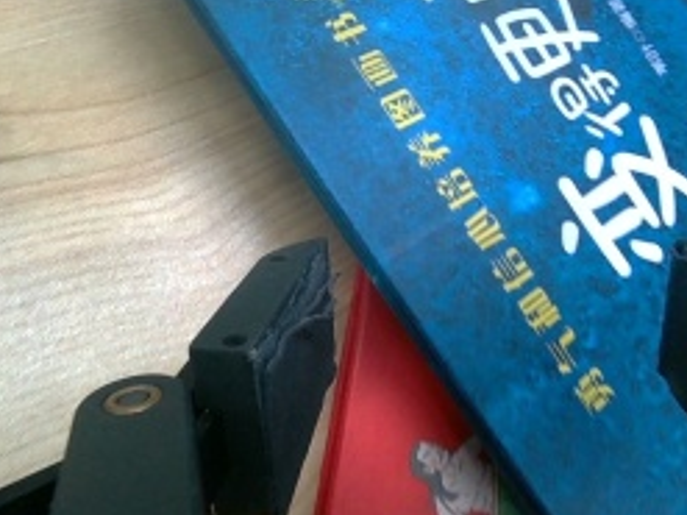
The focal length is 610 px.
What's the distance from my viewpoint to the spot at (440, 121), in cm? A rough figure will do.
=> 10 cm
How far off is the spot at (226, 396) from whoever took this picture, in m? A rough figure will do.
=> 0.07 m
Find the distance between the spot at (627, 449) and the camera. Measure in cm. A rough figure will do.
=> 9 cm
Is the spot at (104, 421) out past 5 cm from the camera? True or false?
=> true
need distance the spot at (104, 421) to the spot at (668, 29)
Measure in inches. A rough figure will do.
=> 6 in
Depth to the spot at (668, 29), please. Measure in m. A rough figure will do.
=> 0.14 m
